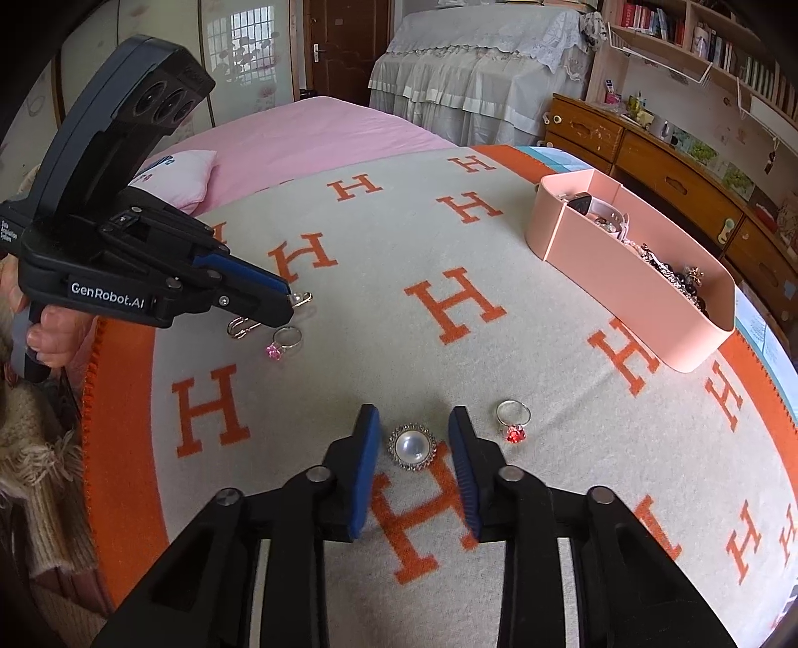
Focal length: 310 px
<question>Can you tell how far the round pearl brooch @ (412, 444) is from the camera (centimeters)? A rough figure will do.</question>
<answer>12 centimeters, roughly.</answer>
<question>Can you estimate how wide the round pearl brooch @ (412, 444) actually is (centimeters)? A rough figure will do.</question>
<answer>Somewhere near 2 centimeters.</answer>
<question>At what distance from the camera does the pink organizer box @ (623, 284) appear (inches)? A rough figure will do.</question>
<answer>It's about 6 inches away.</answer>
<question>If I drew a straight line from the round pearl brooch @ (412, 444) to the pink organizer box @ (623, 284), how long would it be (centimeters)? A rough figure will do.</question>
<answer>I'd say 16 centimeters.</answer>
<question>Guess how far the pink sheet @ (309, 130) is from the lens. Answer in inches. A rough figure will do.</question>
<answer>Roughly 33 inches.</answer>
